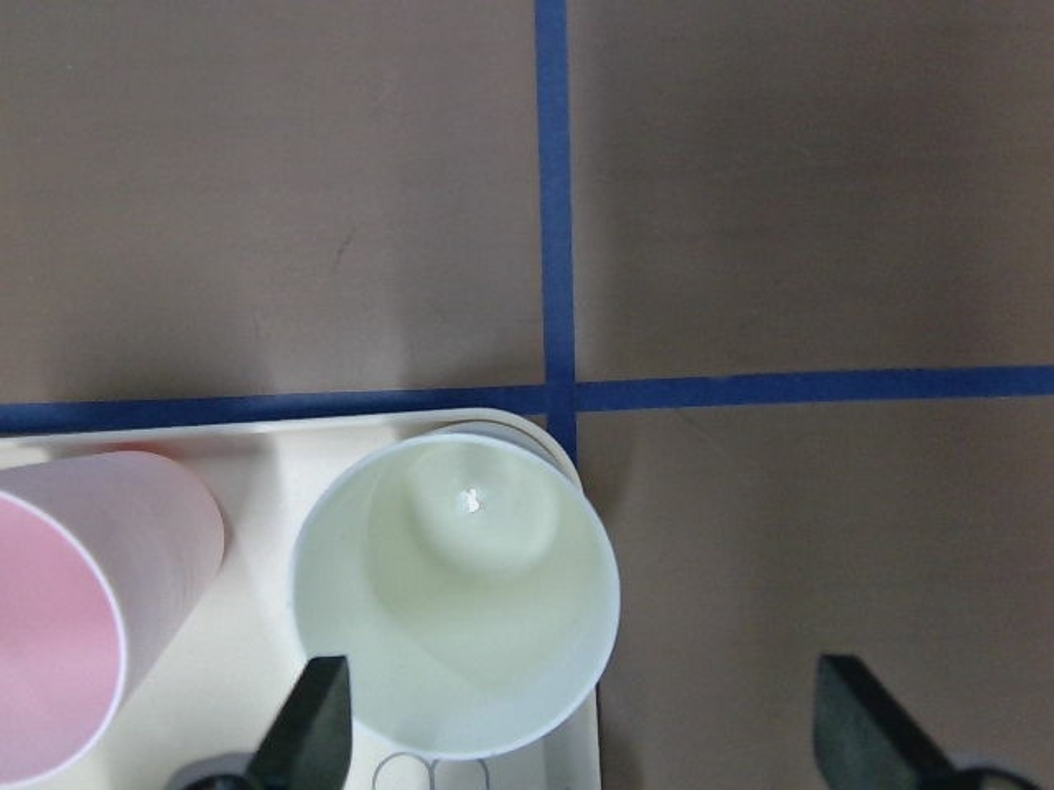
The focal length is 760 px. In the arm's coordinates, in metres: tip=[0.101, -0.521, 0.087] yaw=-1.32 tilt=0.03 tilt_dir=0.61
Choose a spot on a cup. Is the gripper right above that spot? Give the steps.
Cup: at (111, 535)
Where the gripper would land: (584, 625)
Offset right in the picture ≈ -0.116 m
Offset up in the picture ≈ 0.024 m
Picture right, in the arm's axes = (cos(yaw), sin(yaw)) = (cos(-1.32), sin(-1.32)) = (0.248, -0.969)
Picture up, in the arm's axes = (-sin(yaw), cos(yaw)) = (0.969, 0.248)
Move = offset right × picture right + offset up × picture up = -0.116 × (0.248, -0.969) + 0.024 × (0.969, 0.248) = (-0.006, 0.118) m
Target = tip + move = (0.101, -0.521) + (-0.006, 0.118) = (0.095, -0.403) m
Distance to move = √((-0.006)² + 0.118²) = 0.118 m
Lined up (within 0.02 m)? 0.118 ≥ 0.02, so no
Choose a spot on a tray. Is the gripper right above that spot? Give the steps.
Tray: at (218, 687)
Where the gripper would land: (584, 625)
Offset right in the picture ≈ -0.124 m
Offset up in the picture ≈ -0.050 m
Picture right, in the arm's axes = (cos(yaw), sin(yaw)) = (cos(-1.32), sin(-1.32)) = (0.248, -0.969)
Picture up, in the arm's axes = (-sin(yaw), cos(yaw)) = (0.969, 0.248)
Move = offset right × picture right + offset up × picture up = -0.124 × (0.248, -0.969) + (-0.050) × (0.969, 0.248) = (-0.079, 0.108) m
Target = tip + move = (0.101, -0.521) + (-0.079, 0.108) = (0.022, -0.413) m
Distance to move = √((-0.079)² + 0.108²) = 0.134 m
Lined up (within 0.02 m)? 0.134 ≥ 0.02, so no
